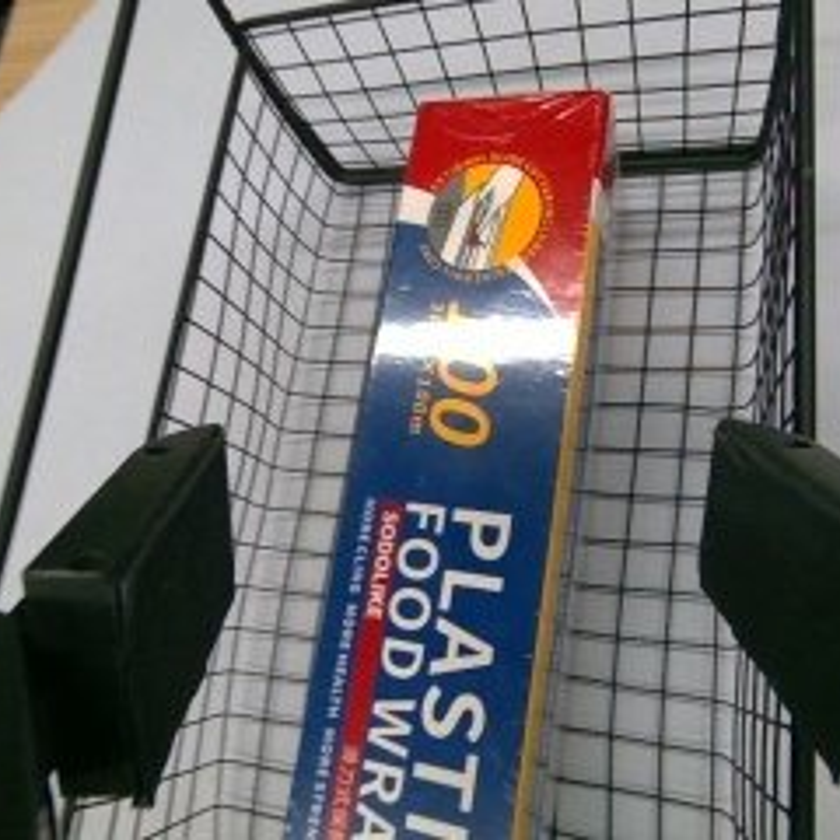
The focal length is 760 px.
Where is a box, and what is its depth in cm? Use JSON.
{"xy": [418, 743], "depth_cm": 16.3}
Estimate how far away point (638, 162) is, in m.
0.243
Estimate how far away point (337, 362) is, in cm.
26.4
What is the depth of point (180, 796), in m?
0.240
